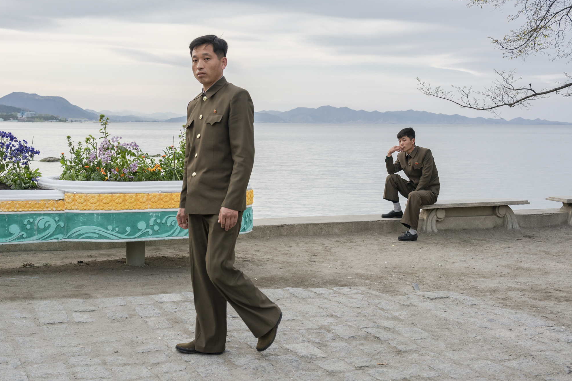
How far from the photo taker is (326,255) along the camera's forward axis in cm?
738

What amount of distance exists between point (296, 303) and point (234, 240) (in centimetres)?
155

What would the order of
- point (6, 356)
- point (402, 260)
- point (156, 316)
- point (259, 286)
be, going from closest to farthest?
point (6, 356) → point (156, 316) → point (259, 286) → point (402, 260)

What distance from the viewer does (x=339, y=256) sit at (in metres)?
7.32

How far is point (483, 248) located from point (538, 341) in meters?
4.31

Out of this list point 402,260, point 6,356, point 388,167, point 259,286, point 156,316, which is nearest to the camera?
point 6,356

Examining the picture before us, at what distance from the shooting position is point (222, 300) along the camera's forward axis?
11.9 feet

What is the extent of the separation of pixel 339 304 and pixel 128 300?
178cm

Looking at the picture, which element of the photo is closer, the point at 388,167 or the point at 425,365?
the point at 425,365

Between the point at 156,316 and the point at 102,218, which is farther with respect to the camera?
the point at 102,218

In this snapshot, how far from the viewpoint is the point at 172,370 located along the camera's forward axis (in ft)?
10.9

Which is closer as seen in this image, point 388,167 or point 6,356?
point 6,356

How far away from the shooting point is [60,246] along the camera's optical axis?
23.7 feet

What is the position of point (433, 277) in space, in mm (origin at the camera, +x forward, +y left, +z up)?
(6268, -1638, -967)

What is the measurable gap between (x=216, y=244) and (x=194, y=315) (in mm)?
1220

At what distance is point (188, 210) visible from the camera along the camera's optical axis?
3.52m

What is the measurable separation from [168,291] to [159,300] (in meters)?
0.45

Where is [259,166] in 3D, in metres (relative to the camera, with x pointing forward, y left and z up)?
(31.86, 1.51, 1.36)

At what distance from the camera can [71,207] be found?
562 cm

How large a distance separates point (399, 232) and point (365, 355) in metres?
5.76

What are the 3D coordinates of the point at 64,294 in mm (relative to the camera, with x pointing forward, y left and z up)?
(5033, 1976, -929)

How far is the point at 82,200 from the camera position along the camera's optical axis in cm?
561

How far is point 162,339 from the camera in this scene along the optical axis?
12.6ft
